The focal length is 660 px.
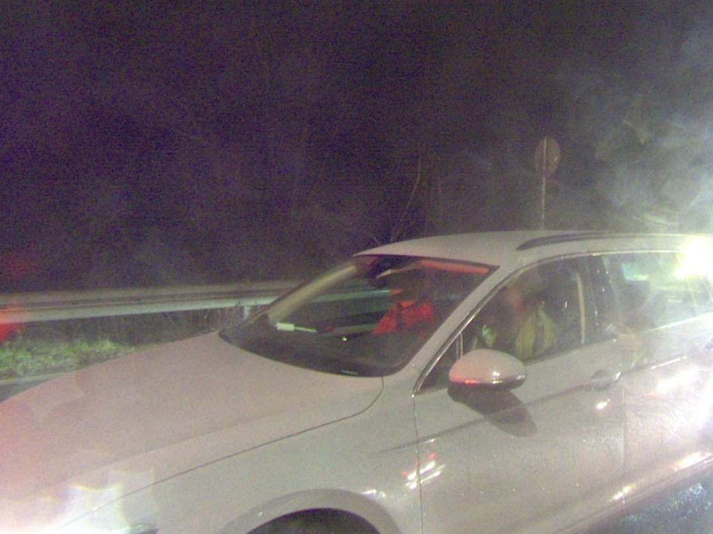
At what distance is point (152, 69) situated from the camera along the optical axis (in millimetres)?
13927

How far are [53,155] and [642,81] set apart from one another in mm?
22574

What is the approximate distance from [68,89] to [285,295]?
16.5 metres

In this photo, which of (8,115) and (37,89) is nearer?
(8,115)

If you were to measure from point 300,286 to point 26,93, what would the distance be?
1336cm

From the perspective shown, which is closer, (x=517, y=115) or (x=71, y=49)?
(x=71, y=49)

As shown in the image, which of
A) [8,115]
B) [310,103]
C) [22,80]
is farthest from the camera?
[310,103]

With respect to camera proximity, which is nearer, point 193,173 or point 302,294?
point 302,294

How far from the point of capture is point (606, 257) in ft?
10.1

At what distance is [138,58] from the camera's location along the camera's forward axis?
44.1 ft

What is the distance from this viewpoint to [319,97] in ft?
55.6

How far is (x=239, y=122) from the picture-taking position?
721 inches

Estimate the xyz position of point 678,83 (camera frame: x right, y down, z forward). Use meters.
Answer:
(12.50, -6.84, 23.67)

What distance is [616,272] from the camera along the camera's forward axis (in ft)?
11.1

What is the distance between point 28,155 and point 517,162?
15489 mm

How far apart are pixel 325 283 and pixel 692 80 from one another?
23854mm

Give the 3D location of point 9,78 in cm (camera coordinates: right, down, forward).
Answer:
(-720, -383, 1467)

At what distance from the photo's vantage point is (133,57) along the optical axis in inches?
598

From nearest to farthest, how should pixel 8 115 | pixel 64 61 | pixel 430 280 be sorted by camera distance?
pixel 430 280 → pixel 8 115 → pixel 64 61

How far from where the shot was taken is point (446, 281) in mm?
3369

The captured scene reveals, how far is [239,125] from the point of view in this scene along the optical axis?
18.3 meters

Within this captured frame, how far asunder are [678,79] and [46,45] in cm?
2109

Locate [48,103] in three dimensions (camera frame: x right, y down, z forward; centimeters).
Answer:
(-657, -345, 1505)
